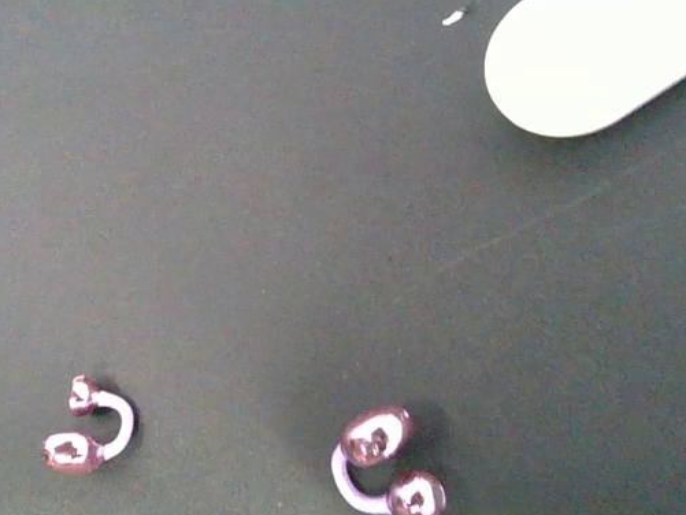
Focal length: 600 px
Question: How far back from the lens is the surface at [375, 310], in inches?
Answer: About 6.6in

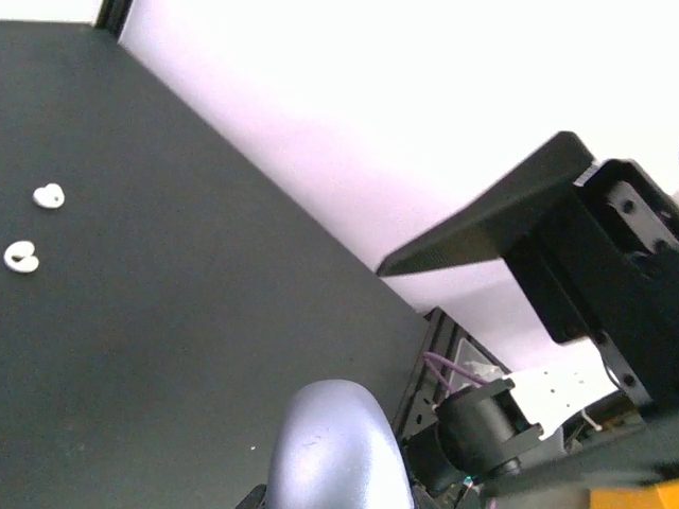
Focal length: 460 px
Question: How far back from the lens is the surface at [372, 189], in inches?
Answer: About 29.1in

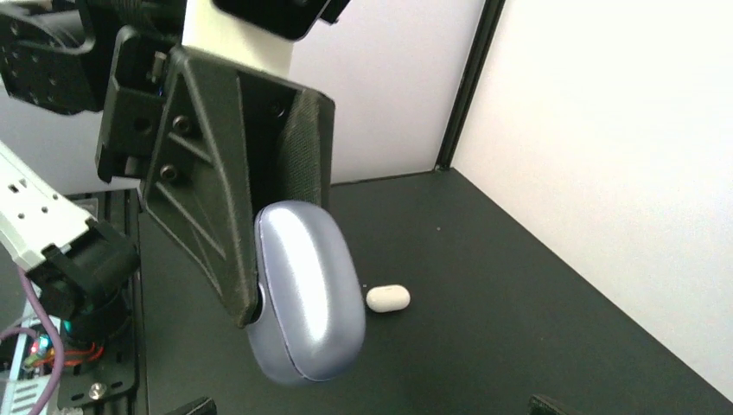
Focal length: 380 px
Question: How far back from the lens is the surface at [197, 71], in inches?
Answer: About 5.2in

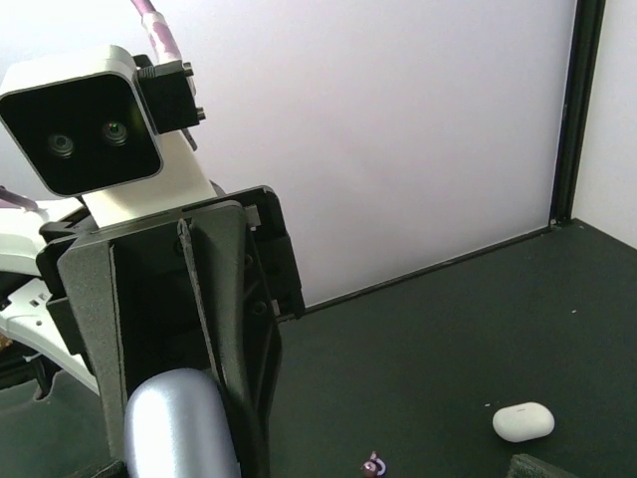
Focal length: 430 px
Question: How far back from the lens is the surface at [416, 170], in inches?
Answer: About 30.2in

